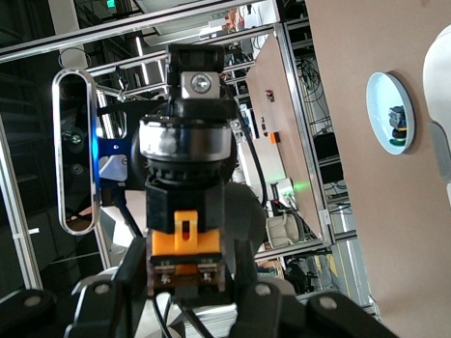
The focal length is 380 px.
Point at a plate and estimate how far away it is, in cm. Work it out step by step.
Position in the image: (388, 104)
Endpoints: (382, 72), (399, 154)
Size in pixels = √((399 − 382)² + (154 − 72)²) = 84 px
Physical size ≈ 17.9 cm
Distance from the camera = focal length × physical size ÷ size in pixels = 380 × 17.9 ÷ 84 = 81.0 cm
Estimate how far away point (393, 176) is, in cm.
89.7
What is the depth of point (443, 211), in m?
0.705
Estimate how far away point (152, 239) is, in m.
0.122
